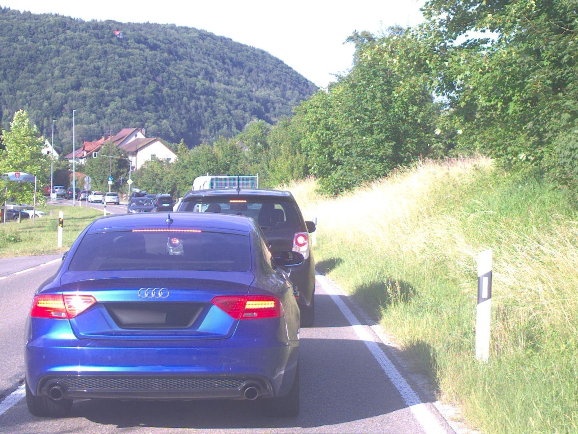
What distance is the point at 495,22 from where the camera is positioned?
91.9ft

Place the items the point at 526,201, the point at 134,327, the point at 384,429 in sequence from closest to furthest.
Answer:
the point at 134,327
the point at 384,429
the point at 526,201

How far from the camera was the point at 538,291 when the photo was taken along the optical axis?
47.0ft

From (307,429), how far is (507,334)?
3.59 meters

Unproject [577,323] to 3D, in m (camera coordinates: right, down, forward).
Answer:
(2.53, 0.93, 10.85)

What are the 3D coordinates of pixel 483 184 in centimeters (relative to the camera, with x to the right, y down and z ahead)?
(600, -100, 3820)

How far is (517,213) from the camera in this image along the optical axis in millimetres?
25600

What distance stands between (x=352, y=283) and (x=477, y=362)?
11355mm

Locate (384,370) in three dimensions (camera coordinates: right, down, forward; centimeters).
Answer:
(85, 136, 1109)

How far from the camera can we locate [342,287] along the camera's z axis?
68.4 feet

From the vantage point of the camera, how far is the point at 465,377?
10011 millimetres

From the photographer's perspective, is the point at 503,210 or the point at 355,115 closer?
the point at 503,210

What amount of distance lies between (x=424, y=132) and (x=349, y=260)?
32.3 meters

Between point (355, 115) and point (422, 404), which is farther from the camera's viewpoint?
point (355, 115)

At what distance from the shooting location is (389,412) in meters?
8.85

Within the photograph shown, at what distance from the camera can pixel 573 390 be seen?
854 centimetres

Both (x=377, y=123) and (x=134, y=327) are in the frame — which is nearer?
(x=134, y=327)

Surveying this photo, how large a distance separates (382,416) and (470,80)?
16325 millimetres

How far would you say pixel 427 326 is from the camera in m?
12.6

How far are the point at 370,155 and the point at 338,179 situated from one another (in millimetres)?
7280

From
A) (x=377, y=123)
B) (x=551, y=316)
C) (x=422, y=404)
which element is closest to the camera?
(x=422, y=404)

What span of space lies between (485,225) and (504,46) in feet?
17.2

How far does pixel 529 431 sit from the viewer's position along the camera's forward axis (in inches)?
289
